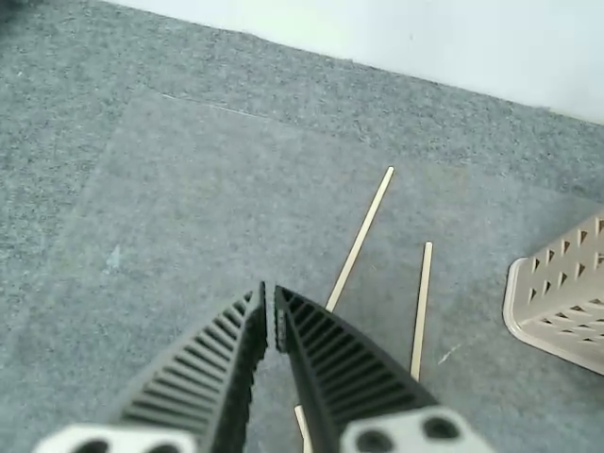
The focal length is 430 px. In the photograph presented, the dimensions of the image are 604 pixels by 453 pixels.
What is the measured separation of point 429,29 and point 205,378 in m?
0.407

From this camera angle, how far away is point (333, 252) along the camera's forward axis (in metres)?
0.339

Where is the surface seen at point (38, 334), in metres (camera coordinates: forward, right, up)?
(0.278, -0.171, -0.070)

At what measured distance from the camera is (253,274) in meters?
0.320

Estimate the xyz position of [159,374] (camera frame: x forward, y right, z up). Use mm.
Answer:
(90, -30, -31)

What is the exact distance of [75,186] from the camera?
33.0cm

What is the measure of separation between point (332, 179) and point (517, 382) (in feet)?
0.694

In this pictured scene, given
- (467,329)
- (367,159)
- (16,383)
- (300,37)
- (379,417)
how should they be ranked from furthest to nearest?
(300,37), (367,159), (467,329), (16,383), (379,417)

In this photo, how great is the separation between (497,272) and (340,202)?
0.142 meters

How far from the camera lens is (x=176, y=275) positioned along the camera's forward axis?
1.018ft

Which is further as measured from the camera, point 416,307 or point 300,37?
point 300,37

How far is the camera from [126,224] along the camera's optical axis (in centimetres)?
32.2

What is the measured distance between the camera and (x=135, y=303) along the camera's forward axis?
0.974 feet

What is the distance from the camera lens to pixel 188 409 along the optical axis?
0.081m

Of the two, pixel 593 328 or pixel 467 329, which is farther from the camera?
pixel 467 329

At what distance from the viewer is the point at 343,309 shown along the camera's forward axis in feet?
1.047

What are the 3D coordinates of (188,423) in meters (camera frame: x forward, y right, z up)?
(0.078, -0.020, -0.036)

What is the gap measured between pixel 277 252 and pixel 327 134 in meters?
0.130

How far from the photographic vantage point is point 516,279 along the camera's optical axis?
0.346m

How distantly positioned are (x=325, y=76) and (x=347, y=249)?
7.47 inches

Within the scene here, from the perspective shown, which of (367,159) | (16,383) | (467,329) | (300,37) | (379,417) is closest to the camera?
(379,417)

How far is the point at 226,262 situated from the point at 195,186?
7.2 centimetres

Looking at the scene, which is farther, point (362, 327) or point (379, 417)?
point (362, 327)
